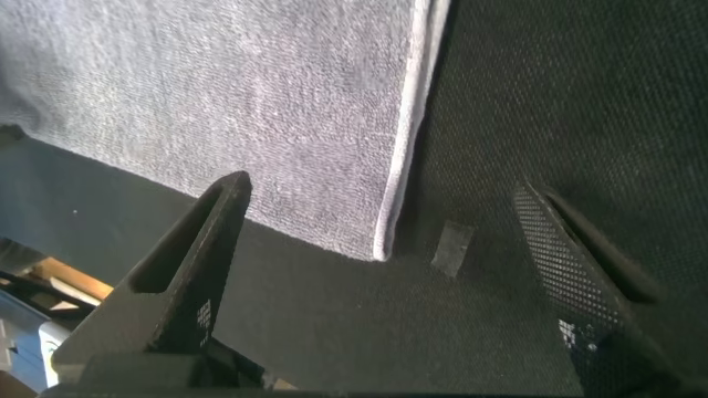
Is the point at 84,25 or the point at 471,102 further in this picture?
the point at 84,25

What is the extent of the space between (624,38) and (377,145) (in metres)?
0.10

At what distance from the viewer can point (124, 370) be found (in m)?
0.06

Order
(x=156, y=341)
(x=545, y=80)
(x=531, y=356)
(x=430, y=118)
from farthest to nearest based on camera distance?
1. (x=531, y=356)
2. (x=430, y=118)
3. (x=545, y=80)
4. (x=156, y=341)

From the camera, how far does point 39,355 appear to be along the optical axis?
455 millimetres

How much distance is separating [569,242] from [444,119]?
80mm

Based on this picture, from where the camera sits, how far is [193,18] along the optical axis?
0.18 m

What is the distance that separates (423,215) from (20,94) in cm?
31.1

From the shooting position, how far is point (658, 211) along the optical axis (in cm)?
13.7

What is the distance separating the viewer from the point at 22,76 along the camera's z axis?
255 millimetres

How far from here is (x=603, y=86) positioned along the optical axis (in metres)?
0.13

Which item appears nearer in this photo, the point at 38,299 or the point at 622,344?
the point at 622,344

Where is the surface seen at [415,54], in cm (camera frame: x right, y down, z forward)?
(2.6, -6.0, 14.4)

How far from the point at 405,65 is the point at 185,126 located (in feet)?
0.45

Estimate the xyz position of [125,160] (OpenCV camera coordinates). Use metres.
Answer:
(-0.160, -0.030, 0.252)

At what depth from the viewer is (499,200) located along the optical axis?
161 millimetres

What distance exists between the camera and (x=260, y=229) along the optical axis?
231 mm

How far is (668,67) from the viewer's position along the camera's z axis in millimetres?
119

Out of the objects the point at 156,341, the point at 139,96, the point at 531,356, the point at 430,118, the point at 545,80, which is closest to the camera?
the point at 156,341

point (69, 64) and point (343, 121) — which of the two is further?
point (69, 64)

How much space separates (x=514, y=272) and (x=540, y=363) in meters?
0.06

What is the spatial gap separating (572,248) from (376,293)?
0.13m

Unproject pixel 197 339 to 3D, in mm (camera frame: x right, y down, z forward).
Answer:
(-37, 33, 87)
